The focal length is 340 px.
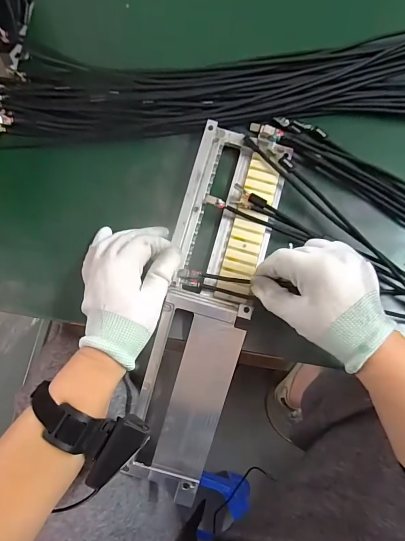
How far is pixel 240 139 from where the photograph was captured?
1.380 feet

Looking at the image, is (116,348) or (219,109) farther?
(219,109)

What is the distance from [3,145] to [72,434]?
0.330 meters

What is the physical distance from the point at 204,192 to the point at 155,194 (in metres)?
0.056

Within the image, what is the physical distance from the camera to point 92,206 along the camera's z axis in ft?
1.284

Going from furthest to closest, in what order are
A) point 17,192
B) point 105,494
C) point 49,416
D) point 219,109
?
1. point 219,109
2. point 17,192
3. point 105,494
4. point 49,416

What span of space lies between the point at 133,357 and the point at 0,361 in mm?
595

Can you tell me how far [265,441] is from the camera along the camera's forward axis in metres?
0.970

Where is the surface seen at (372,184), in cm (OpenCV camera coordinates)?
(18.4, -8.4, 41.9)

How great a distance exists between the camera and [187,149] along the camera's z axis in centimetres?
42.5

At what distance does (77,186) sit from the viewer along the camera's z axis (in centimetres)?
40.0

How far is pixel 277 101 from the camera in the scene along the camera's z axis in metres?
0.445

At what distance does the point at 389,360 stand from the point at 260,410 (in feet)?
2.667

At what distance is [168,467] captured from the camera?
1.082 ft

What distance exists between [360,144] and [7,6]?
419 millimetres

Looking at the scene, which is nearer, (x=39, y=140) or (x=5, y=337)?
(x=39, y=140)

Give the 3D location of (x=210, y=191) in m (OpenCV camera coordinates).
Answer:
(0.005, -0.079, 0.406)

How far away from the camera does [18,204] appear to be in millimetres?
382

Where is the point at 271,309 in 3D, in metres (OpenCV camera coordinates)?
(0.061, 0.040, 0.313)

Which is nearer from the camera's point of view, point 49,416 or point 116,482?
point 49,416

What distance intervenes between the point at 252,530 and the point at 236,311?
0.995 ft

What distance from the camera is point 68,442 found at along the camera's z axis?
0.832ft

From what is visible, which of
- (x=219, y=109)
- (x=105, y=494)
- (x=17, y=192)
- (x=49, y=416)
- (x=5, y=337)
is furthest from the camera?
(x=5, y=337)
